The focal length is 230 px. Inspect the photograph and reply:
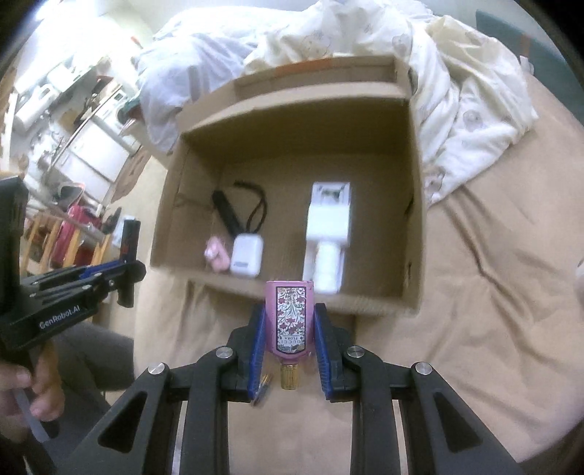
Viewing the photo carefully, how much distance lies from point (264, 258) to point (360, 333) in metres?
0.150

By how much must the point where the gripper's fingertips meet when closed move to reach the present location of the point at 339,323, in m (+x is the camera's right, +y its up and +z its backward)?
(0.052, -0.039, -0.100)

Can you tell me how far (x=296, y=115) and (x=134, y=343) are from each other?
435 mm

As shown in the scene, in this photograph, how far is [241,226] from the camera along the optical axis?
302mm

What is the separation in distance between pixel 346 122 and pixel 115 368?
506mm

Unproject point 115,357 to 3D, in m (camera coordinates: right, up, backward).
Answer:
(-0.314, -0.187, -0.277)

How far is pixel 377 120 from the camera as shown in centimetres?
18.4

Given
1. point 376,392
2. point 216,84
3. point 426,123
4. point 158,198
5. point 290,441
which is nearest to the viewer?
point 376,392

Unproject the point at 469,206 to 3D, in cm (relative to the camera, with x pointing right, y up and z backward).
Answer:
(23.1, 6.1, -21.8)

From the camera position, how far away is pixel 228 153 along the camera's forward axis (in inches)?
11.80

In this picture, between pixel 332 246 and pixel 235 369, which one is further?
pixel 332 246

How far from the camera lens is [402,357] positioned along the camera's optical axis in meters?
0.191

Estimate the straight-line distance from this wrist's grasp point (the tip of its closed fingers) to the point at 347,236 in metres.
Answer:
0.109

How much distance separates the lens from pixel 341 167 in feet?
0.872

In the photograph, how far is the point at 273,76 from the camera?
11.91 inches

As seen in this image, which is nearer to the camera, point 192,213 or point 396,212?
point 396,212

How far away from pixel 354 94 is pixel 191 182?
236 millimetres

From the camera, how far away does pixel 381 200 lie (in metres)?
0.243

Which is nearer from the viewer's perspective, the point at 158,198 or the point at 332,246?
the point at 332,246

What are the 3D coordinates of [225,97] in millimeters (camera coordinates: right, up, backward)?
(-116, 275, -315)

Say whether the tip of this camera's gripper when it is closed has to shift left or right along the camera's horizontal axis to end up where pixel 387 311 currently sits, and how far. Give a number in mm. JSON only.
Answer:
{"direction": "right", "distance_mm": 66}

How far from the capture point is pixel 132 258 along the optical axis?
160 millimetres

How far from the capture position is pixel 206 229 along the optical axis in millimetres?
323

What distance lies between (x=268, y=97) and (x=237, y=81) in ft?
0.486

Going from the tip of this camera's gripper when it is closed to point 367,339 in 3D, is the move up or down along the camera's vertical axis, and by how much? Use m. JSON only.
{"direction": "down", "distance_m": 0.052}

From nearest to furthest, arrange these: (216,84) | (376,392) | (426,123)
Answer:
(376,392) → (426,123) → (216,84)
